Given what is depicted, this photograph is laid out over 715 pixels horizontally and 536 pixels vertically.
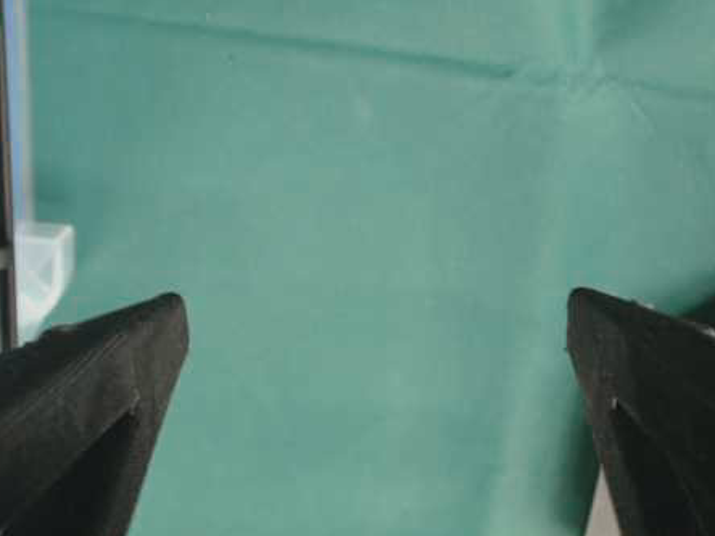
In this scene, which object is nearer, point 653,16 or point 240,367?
point 653,16

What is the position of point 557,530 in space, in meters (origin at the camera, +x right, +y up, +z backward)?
(0.079, -0.104, -0.409)

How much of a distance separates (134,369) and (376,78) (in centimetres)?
22.6

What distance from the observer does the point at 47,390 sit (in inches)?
4.28

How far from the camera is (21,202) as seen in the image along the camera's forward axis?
363 millimetres

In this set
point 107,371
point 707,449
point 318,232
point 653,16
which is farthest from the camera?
point 318,232

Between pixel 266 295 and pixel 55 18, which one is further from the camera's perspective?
pixel 266 295

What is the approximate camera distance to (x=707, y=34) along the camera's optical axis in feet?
1.09

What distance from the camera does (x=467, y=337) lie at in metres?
0.38

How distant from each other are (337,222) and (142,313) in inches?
8.95

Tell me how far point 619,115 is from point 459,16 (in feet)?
0.20

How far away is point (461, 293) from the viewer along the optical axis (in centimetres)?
37.3

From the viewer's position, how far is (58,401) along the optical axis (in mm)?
111

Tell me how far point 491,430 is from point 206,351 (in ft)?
0.36

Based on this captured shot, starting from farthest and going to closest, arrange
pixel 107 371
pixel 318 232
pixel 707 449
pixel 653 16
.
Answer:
pixel 318 232 → pixel 653 16 → pixel 107 371 → pixel 707 449

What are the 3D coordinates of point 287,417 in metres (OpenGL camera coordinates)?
(-0.026, -0.057, -0.395)

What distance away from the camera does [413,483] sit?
40.4 cm

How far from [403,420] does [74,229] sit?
0.455 feet

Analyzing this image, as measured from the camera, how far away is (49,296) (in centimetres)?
35.5

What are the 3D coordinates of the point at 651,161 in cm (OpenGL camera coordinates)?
(9.9, 3.6, -35.0)

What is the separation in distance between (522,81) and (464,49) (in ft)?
0.07

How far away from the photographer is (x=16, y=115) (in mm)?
354

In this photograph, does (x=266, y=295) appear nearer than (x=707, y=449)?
No
